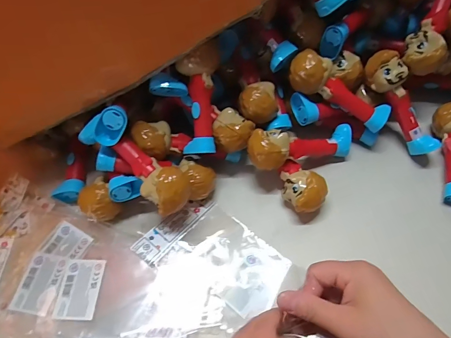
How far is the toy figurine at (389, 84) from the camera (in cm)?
38.2
